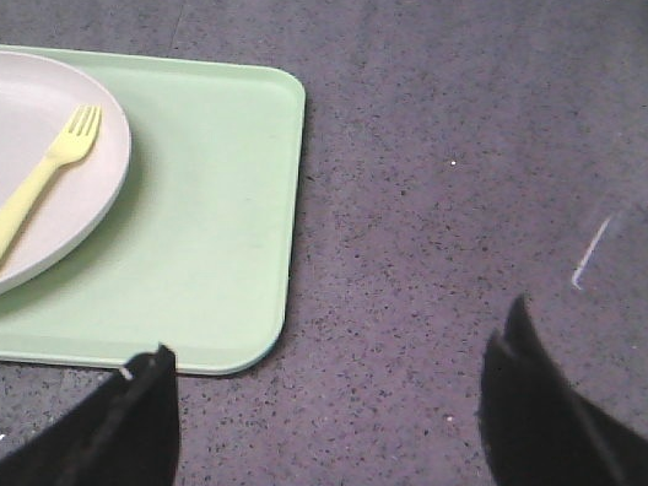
Question: does the camera sit more than 50 cm from point (189, 389)
Return a boolean.
Answer: False

Question: Which one is closer to the lens, point (528, 358) or point (489, 80), in this image?
Answer: Point (528, 358).

Question: Let me know the depth of point (506, 201). A rough figure will do.
Answer: 41 cm.

